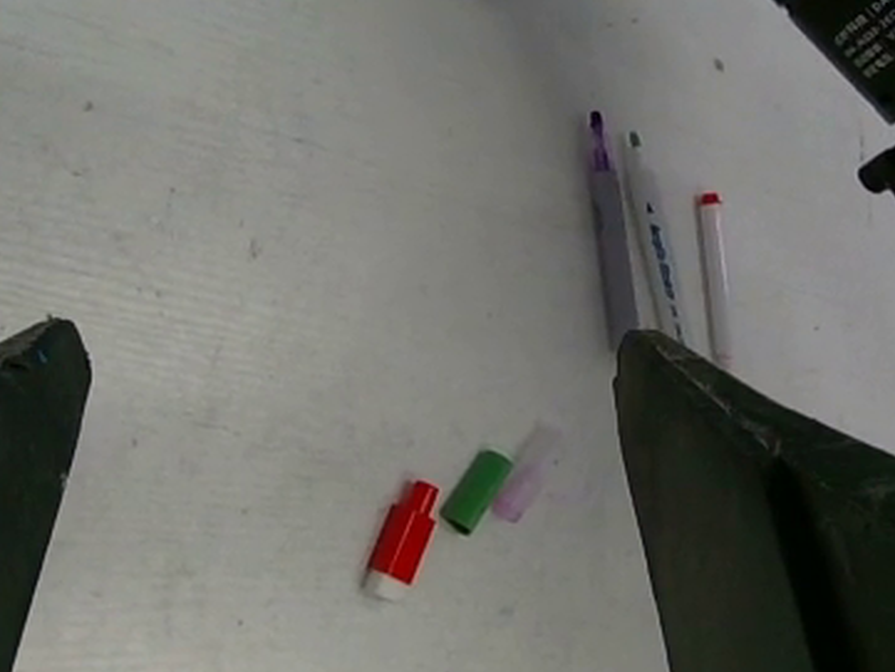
What left-right shift would put the TCP in line with the loose red cap at x=400, y=536, in cm? Answer: Right by 1.2 centimetres
Determine if the end effector, advanced 2 centimetres along its pointing direction, would still be short of the loose red cap at x=400, y=536. Answer: Yes
